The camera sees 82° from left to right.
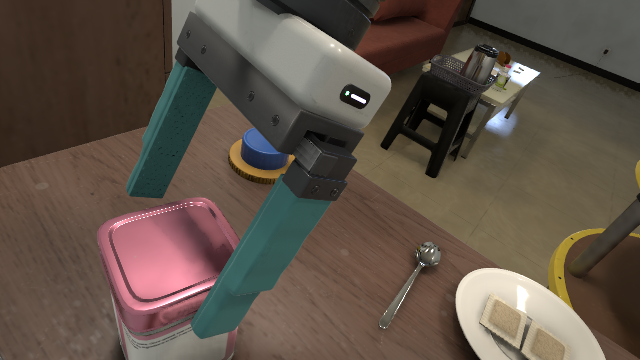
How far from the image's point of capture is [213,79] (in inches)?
7.09

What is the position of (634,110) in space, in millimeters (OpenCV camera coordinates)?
(3522, -778, 4123)

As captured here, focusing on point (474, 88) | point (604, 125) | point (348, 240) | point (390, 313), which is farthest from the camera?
point (604, 125)

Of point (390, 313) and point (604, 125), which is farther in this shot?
point (604, 125)

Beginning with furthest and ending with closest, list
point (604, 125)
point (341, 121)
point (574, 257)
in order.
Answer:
point (604, 125) > point (574, 257) > point (341, 121)

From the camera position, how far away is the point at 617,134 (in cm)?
336.7

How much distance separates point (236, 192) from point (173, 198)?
0.234ft

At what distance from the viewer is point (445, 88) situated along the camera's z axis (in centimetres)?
189.1

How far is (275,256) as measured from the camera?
170 millimetres

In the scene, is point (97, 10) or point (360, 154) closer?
point (97, 10)

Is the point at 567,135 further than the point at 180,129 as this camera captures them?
Yes

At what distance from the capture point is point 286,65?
0.147m

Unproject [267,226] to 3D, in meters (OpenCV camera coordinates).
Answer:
(-0.023, 0.020, 0.161)

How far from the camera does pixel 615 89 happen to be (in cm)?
468.0

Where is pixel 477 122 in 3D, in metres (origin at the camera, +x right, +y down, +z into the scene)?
(1.018, -0.372, 2.381)

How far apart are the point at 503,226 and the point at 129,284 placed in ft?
6.493

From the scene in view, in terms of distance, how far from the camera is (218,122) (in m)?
0.556

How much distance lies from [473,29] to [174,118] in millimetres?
6248

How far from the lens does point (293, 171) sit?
153 millimetres

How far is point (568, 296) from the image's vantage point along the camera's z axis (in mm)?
625

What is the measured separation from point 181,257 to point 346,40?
0.156m

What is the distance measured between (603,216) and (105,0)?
262.1 cm

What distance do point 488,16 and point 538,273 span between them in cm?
519.3
